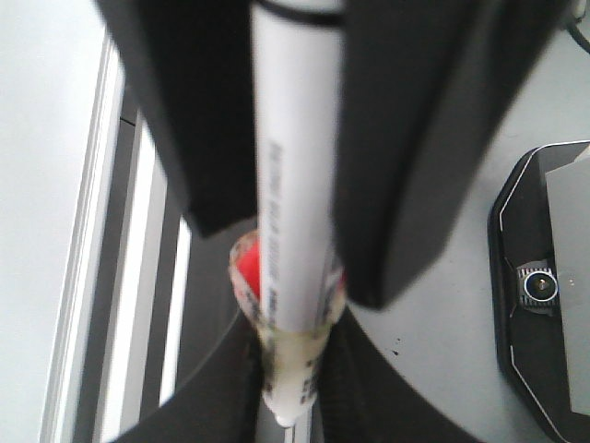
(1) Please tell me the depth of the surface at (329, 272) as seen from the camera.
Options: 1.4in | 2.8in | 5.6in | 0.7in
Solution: 2.8in
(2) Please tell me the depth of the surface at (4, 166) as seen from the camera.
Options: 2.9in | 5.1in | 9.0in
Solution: 9.0in
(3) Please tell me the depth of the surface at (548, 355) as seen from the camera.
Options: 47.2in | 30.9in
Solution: 30.9in
